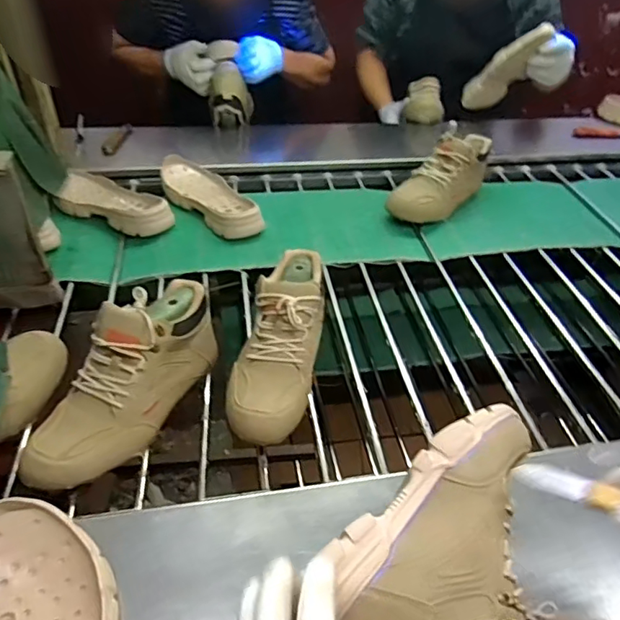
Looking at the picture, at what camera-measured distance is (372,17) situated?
155.6 centimetres

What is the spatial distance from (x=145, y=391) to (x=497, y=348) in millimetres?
943

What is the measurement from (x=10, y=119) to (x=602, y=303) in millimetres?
1081

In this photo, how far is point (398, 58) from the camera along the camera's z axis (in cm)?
163.5

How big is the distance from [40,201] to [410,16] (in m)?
1.11

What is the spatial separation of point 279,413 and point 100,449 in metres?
0.20

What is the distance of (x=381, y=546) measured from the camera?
419 mm

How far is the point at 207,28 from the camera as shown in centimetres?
128.2

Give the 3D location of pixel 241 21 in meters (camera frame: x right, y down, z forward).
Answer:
(-0.162, -0.686, 1.332)

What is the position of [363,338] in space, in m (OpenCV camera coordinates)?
(0.127, 0.069, 1.249)

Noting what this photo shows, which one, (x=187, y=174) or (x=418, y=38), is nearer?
(x=187, y=174)

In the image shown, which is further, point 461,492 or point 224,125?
point 224,125

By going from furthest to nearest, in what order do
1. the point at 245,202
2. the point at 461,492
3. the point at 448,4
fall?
the point at 448,4 > the point at 245,202 > the point at 461,492

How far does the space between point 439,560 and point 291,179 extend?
93.2 cm

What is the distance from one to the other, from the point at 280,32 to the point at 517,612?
4.485 ft

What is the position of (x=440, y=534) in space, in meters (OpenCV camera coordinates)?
(0.107, 0.184, 0.423)

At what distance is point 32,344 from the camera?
26.86 inches

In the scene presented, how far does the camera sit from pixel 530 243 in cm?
102.4

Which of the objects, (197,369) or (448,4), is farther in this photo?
(448,4)

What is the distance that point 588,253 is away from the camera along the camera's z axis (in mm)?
1012

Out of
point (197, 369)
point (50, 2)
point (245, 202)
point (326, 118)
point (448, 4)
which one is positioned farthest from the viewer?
point (326, 118)

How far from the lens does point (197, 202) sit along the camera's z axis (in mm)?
1056

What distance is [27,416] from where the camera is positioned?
25.57 inches
